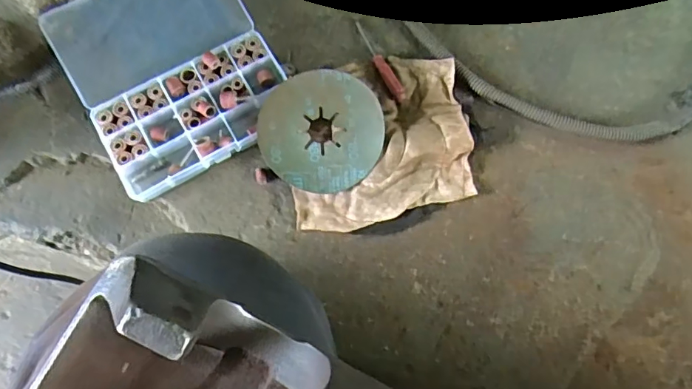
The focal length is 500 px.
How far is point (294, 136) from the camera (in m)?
0.44
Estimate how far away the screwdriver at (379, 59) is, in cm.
47.9
